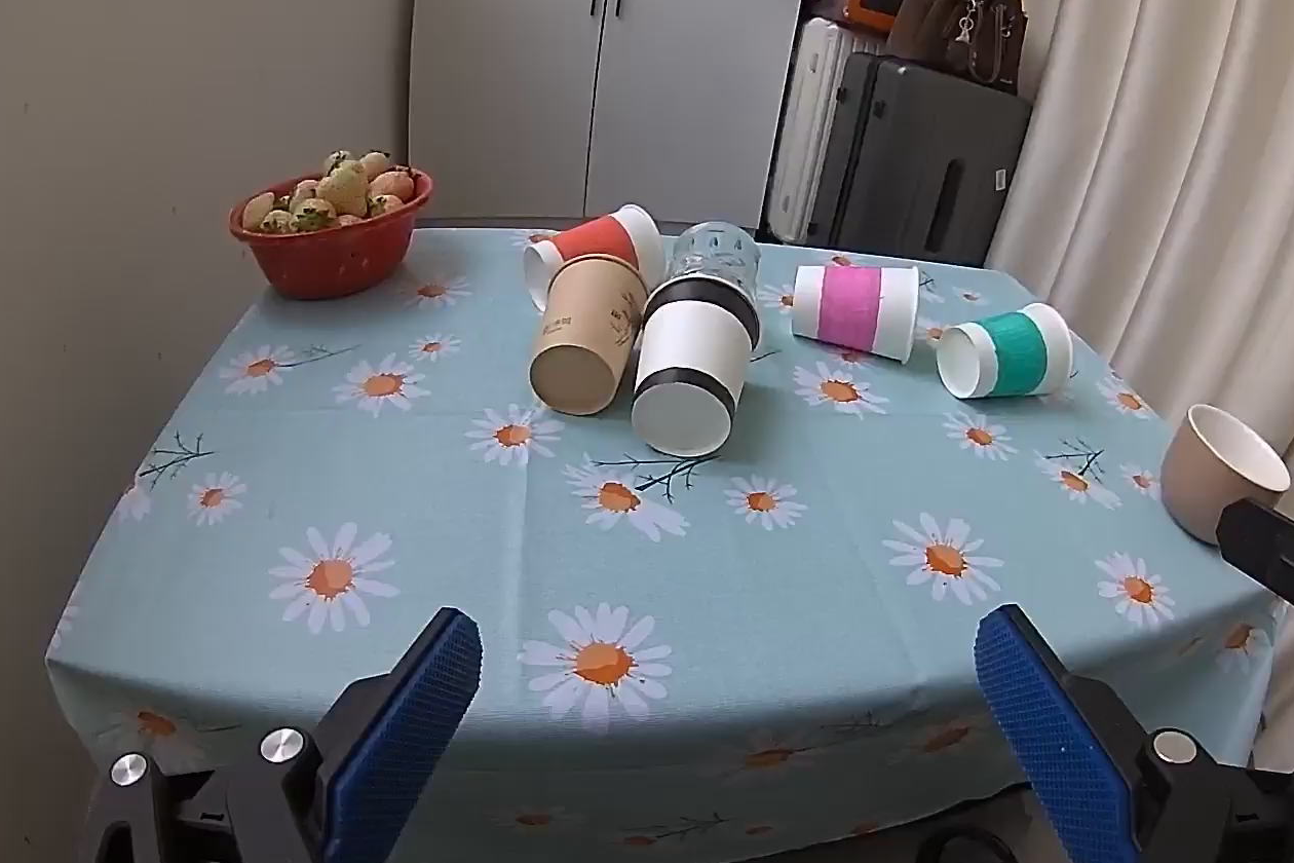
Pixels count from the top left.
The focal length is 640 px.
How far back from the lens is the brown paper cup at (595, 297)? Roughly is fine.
36 cm
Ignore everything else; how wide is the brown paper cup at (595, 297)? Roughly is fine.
5 cm
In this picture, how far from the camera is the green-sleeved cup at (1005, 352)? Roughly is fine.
43 cm
